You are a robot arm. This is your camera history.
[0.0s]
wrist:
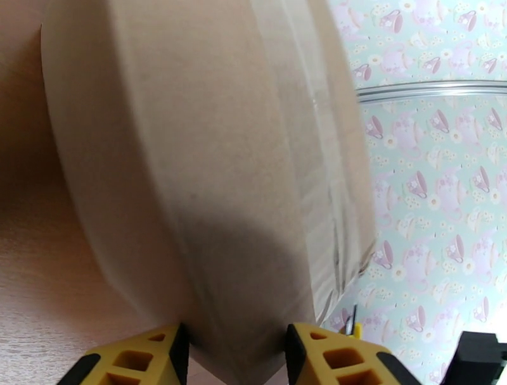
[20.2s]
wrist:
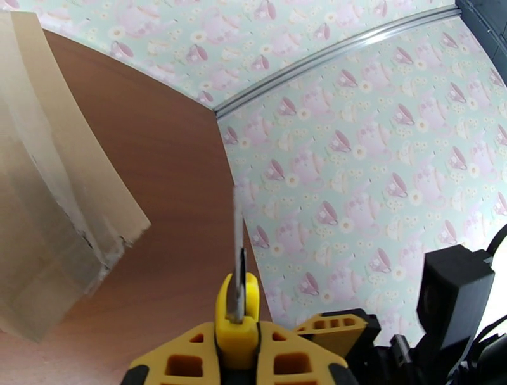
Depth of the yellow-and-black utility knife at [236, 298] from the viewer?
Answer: 77 mm
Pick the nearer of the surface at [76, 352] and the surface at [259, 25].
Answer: the surface at [76, 352]
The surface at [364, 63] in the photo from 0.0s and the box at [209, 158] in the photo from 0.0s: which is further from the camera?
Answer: the surface at [364, 63] in the photo from 0.0s
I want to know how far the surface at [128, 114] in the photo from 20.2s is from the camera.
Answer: 446 mm
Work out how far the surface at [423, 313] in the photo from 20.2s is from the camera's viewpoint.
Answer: 113 mm
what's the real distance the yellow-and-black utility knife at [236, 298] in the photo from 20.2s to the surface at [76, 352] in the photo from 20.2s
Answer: 276 mm
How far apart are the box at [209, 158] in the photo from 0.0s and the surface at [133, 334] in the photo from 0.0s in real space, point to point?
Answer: 207 mm
